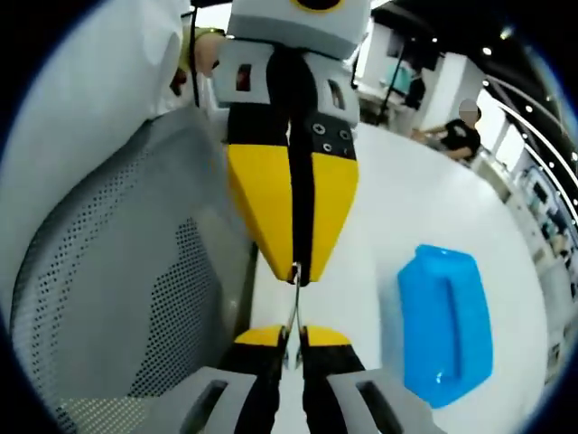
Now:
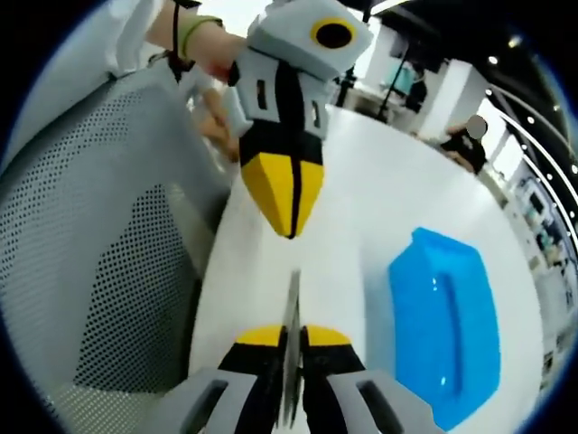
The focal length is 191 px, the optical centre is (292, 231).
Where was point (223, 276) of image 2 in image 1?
[264, 295]
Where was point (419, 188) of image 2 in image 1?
[423, 197]
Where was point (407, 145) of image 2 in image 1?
[410, 151]
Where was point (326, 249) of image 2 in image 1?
[345, 265]
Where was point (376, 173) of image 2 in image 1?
[383, 187]
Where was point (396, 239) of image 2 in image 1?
[403, 250]
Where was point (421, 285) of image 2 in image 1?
[424, 291]
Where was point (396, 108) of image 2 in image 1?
[397, 107]
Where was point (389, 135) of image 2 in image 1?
[393, 142]
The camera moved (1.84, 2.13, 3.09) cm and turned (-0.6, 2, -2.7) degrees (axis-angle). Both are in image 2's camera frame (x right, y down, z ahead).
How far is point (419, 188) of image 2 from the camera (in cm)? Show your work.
Same point in image 1: (423, 197)
Lens distortion: too large to triangulate
Depth by eye ≈ 29.6 cm
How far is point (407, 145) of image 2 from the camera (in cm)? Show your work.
Same point in image 1: (410, 151)
Lens distortion: too large to triangulate
Depth by eye ≈ 45.8 cm
